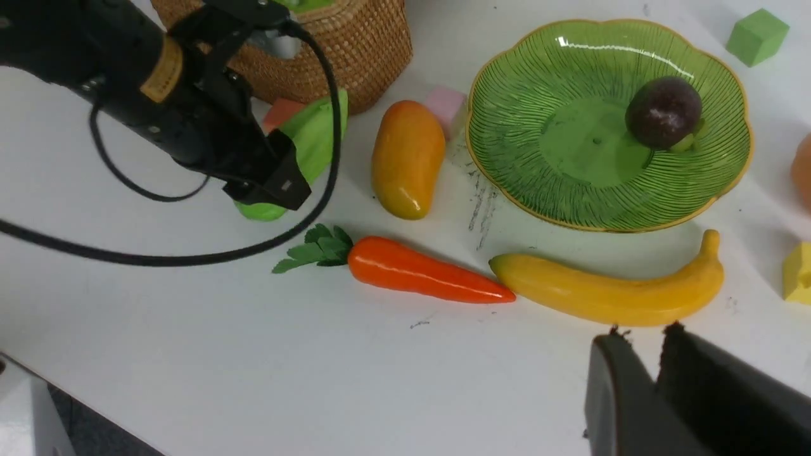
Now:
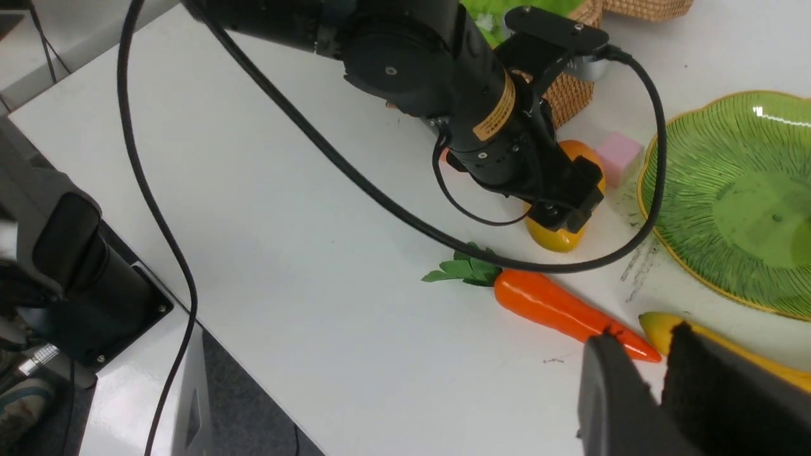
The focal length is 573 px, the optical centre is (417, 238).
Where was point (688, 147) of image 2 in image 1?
[508, 88]
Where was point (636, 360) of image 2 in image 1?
[494, 303]
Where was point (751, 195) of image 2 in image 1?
[571, 123]
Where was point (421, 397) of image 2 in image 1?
[295, 392]
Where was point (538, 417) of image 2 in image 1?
[413, 382]
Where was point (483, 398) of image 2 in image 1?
[357, 377]
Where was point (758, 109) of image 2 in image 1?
[559, 39]
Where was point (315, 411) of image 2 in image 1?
[186, 437]
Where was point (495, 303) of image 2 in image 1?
[353, 279]
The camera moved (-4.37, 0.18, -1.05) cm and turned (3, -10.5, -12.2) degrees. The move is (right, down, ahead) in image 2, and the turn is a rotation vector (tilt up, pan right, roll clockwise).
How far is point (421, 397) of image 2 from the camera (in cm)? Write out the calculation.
In image 1: (295, 392)
Lens distortion: small
With the camera's turn undone = (295, 392) rotated by (-3, 10.5, 12.2) degrees = (368, 402)
Shift in x = 368 − 421 = -53 px
Pixels from centre = 368 − 417 = -49 px
Depth = (focal length × move right − pixels from centre × move ahead) ÷ shift = (573 × (-4.37) − (-49) × (-1.05)) ÷ (-53) = (-2504.01 − 51.45) ÷ (-53) = -2555.46 ÷ (-53) = 48.2 cm
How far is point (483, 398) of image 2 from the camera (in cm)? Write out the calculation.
In image 1: (357, 377)
Lens distortion: small
With the camera's turn undone = (357, 377) rotated by (-3, 10.5, 12.2) degrees = (430, 403)
Shift in x = 430 − 483 = -53 px
Pixels from centre = 430 − 417 = 13 px
Depth = (focal length × move right − pixels from centre × move ahead) ÷ shift = (573 × (-4.37) − 13 × (-1.05)) ÷ (-53) = (-2504.01 − (-13.65)) ÷ (-53) = -2490.36 ÷ (-53) = 47.0 cm
